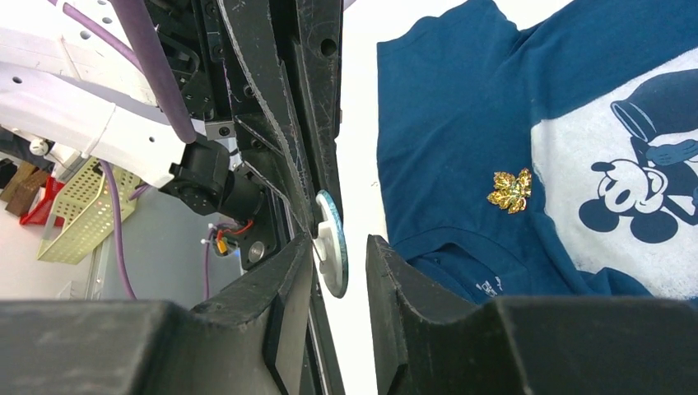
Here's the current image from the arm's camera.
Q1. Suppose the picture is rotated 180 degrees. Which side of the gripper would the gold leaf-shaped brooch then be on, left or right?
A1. Left

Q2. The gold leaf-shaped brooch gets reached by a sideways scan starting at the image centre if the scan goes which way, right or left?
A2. Right

